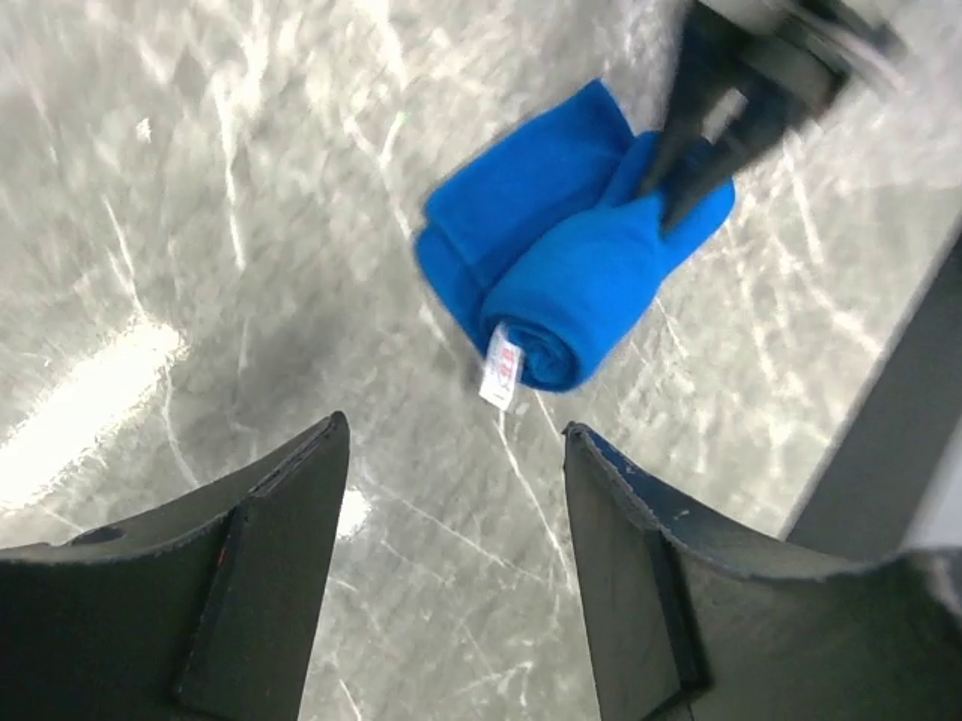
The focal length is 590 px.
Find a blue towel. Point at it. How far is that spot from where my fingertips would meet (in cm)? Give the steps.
Where the fingertips would meet: pixel (455, 434), depth ≈ 14.9 cm
Blue towel: pixel (535, 244), depth ≈ 28.4 cm
Ahead = object depth − fingertip depth = 28.4 − 14.9 = 13.5 cm
Right of the fingertips ≈ 3.3 cm
Down from the fingertips ≈ -7.6 cm
Total distance = √(ahead² + right² + down²) = √(13.5² + 3.3² + (-7.6)²) = 15.8 cm
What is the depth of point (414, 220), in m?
0.292
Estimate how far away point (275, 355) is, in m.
0.263
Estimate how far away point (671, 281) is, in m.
0.364
